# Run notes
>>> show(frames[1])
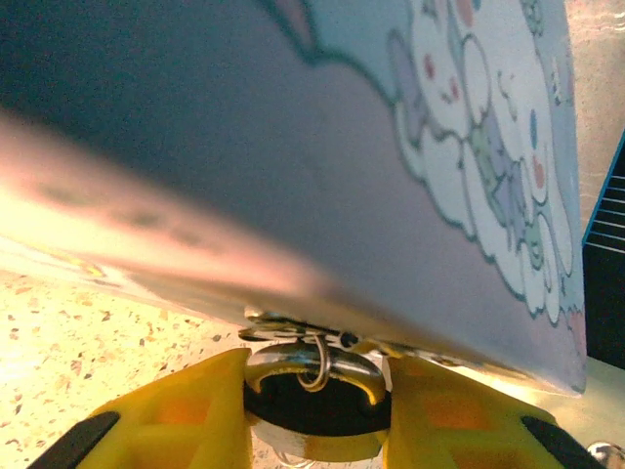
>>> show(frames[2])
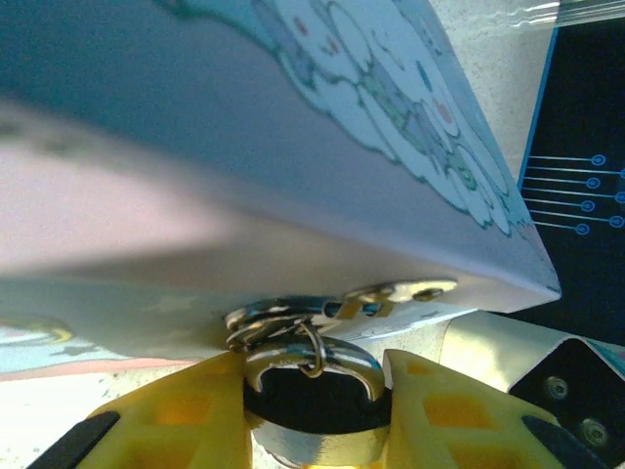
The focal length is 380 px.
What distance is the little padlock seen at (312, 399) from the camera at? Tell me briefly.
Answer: Depth: 0.076 meters.
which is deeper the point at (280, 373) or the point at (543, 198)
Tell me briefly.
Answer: The point at (543, 198) sits farther back.
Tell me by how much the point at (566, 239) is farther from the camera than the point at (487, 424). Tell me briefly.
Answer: It's 0.523 meters deeper.
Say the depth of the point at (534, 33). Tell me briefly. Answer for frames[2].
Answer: Maybe 0.518 meters.
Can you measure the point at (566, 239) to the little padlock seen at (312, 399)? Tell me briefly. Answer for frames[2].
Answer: Approximately 0.647 meters.
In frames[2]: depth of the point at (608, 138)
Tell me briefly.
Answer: I'd say 0.577 meters.
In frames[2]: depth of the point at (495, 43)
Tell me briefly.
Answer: The depth is 0.411 meters.
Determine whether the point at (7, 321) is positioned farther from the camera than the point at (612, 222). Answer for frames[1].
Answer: nope
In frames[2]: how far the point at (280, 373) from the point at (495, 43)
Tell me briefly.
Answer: approx 0.459 meters
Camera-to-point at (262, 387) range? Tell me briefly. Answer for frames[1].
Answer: Somewhere near 0.075 meters.
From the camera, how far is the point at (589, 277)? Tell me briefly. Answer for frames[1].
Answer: I'd estimate 0.575 meters.
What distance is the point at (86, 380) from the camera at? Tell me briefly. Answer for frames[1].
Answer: Its depth is about 0.126 meters.
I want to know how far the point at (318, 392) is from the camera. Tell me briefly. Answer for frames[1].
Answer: The depth is 0.076 meters.
